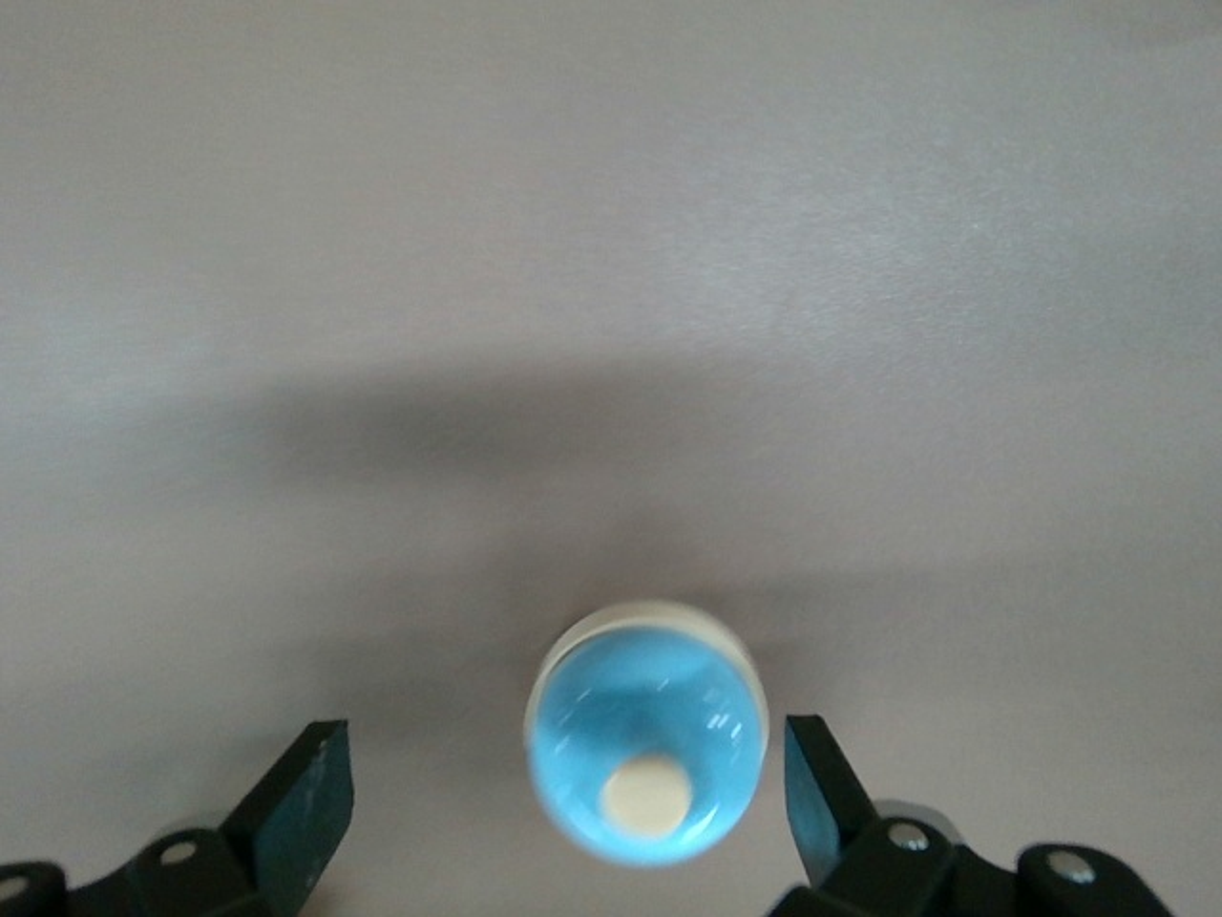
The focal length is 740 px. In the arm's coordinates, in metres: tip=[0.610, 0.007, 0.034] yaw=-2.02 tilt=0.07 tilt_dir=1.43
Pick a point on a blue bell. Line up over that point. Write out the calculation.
Blue bell: at (648, 736)
Where the gripper would land: (572, 706)
Error right in the image: about 0.018 m
Error up in the image: about -0.005 m
Image right, in the arm's axes = (cos(yaw), sin(yaw)) = (cos(-2.02), sin(-2.02)) = (-0.434, -0.901)
Image up, in the arm's axes = (-sin(yaw), cos(yaw)) = (0.901, -0.434)
Move = error right * image right + error up * image up = 0.018 * (-0.434, -0.901) + (-0.005) * (0.901, -0.434) = (-0.012, -0.014) m
Target = tip + move = (0.610, 0.007) + (-0.012, -0.014) = (0.598, -0.007) m
Distance to move = sqrt((-0.012)^2 + (-0.014)^2) = 0.018 m
Lined up before moving (within 0.02 m)? 0.018 < 0.02, so yes
